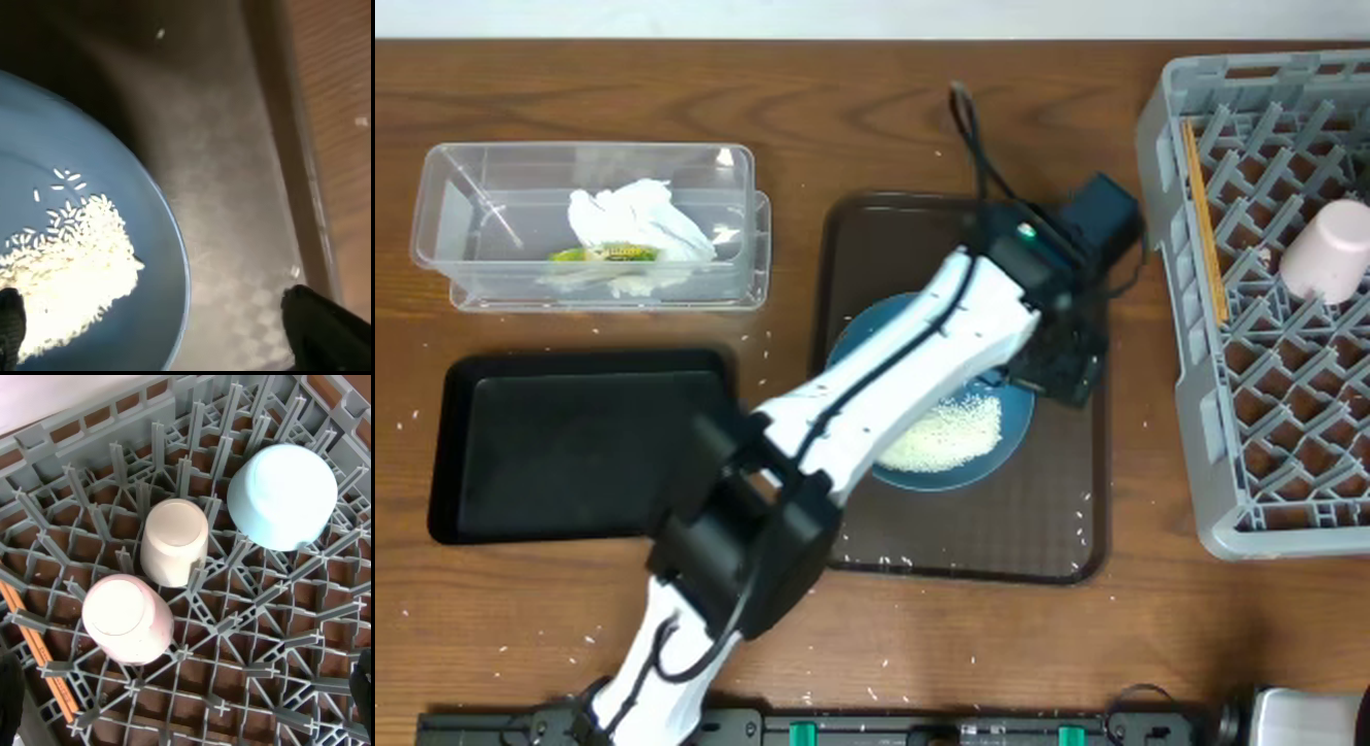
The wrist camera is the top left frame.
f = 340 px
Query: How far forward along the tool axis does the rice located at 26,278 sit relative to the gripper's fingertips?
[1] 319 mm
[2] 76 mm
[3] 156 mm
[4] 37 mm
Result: [2]
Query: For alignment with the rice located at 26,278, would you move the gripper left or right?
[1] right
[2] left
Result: [2]
